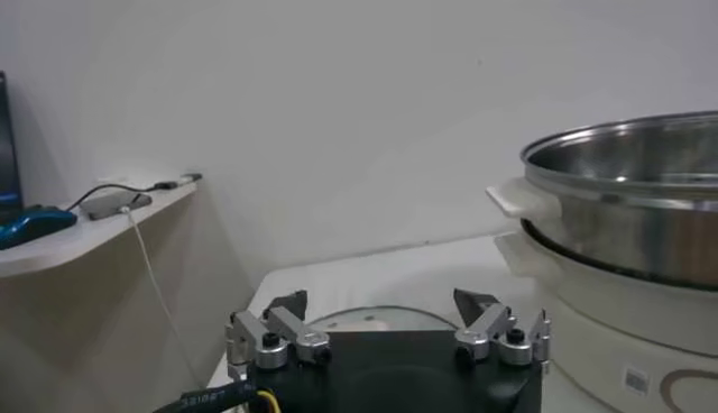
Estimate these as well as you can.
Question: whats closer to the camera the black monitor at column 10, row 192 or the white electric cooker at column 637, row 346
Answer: The white electric cooker.

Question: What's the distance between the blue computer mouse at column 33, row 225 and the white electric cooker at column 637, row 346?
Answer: Approx. 65.6 cm.

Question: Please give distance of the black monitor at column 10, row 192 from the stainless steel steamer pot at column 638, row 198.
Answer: Approx. 92.8 cm.

